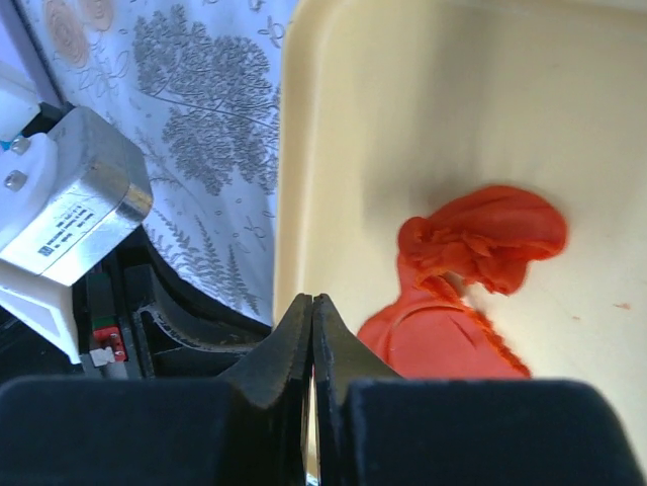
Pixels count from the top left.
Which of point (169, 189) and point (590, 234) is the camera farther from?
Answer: Point (169, 189)
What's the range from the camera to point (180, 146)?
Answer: 233 millimetres
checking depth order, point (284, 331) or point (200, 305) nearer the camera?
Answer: Point (284, 331)
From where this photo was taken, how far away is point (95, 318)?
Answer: 150 millimetres
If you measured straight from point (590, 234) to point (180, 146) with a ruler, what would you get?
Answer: 193 millimetres
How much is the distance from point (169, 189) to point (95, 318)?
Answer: 124 millimetres
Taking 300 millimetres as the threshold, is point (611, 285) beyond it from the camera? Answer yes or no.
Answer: No
